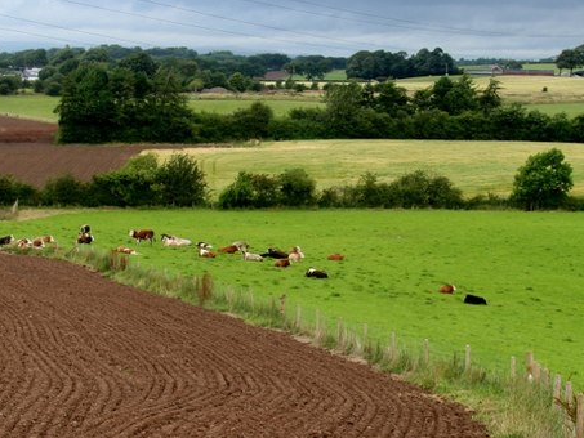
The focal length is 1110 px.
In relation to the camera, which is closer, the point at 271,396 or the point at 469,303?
the point at 271,396

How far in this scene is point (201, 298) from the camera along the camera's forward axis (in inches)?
1483

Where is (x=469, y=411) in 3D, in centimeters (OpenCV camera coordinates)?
(347, 376, 2140)

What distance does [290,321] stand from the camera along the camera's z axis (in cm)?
3304

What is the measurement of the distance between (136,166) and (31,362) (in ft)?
172

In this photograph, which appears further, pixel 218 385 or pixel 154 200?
pixel 154 200

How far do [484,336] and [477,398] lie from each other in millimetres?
11897

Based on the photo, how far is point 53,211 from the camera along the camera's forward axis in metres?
71.2

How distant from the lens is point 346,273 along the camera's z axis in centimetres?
4740

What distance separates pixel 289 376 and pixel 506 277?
25.3m

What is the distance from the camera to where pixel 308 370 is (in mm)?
25341

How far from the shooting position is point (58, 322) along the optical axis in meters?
30.4

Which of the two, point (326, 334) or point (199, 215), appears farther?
point (199, 215)

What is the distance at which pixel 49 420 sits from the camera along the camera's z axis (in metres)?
17.9

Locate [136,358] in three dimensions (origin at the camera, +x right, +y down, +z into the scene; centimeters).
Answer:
(-357, 321, 2545)

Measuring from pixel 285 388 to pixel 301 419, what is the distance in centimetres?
324

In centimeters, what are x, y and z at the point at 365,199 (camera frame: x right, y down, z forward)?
(493, -132, 7457)

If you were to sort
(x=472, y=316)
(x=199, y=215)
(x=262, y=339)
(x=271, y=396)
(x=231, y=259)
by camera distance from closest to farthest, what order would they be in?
(x=271, y=396), (x=262, y=339), (x=472, y=316), (x=231, y=259), (x=199, y=215)

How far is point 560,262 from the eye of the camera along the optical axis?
52.2m

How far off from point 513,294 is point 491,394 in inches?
861

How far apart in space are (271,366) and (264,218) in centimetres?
4253

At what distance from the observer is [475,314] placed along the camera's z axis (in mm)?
38404

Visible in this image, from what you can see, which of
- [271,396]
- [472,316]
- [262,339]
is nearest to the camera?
[271,396]
